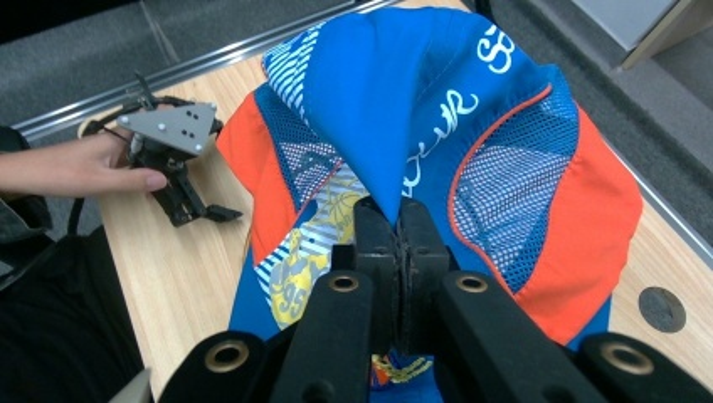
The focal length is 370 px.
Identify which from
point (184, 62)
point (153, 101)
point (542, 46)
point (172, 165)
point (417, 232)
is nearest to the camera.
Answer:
point (417, 232)

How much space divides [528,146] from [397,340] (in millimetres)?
99

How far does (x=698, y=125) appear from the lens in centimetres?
122.4

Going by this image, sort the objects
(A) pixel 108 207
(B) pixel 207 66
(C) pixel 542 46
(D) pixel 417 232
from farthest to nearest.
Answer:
(C) pixel 542 46
(B) pixel 207 66
(A) pixel 108 207
(D) pixel 417 232

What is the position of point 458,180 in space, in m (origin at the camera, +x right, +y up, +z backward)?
(0.040, 0.008, -0.143)

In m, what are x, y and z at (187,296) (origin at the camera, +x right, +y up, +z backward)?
(-0.182, -0.103, -0.393)

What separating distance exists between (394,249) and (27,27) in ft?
5.201

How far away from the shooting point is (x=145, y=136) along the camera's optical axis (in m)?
0.310

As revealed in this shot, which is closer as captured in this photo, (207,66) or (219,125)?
(219,125)

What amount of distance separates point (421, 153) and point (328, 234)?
1.77 inches

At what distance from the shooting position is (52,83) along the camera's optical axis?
123.2 centimetres

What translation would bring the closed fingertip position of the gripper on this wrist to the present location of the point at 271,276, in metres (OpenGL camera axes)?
(-0.041, -0.022, -0.028)

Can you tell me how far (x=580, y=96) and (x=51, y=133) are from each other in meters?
1.730

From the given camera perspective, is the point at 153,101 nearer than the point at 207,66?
Yes

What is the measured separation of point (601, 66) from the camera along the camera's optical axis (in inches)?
51.63

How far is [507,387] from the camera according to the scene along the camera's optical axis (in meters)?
0.048

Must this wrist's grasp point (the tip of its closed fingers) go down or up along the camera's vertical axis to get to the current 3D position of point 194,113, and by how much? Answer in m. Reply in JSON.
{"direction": "up", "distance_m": 0.090}

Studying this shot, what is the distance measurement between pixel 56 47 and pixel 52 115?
0.387m

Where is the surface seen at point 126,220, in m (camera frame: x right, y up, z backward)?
(-0.268, -0.023, -0.425)

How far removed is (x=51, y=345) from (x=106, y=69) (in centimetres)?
120.9

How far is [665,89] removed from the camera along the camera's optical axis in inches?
50.50

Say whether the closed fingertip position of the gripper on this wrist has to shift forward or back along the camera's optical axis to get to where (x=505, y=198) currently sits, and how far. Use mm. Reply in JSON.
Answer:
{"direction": "forward", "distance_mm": 27}

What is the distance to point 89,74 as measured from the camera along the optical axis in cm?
124.8

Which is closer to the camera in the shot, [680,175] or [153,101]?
[153,101]

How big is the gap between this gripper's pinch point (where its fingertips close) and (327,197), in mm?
34

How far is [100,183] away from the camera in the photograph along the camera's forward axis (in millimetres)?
347

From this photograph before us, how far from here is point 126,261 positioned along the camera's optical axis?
40.6 cm
